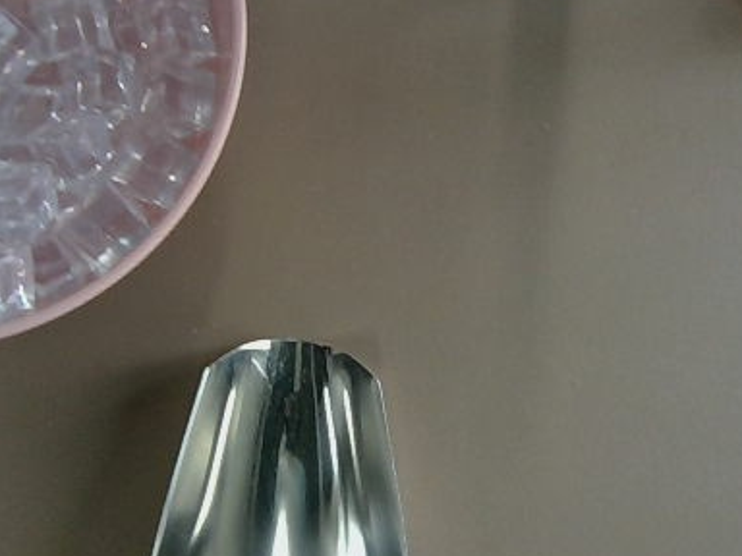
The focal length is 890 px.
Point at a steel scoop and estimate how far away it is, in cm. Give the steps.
Position in the image: (277, 539)
Edge pixels: (157, 530), (402, 530)
Size in the image = 402 − 157 = 245 px
Physical size ≈ 9.3 cm
Distance from the camera = focal length × physical size ÷ size in the image = 890 × 9.3 ÷ 245 = 33.8 cm
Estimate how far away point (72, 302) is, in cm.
27.4
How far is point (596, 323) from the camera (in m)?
0.384
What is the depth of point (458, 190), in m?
0.382
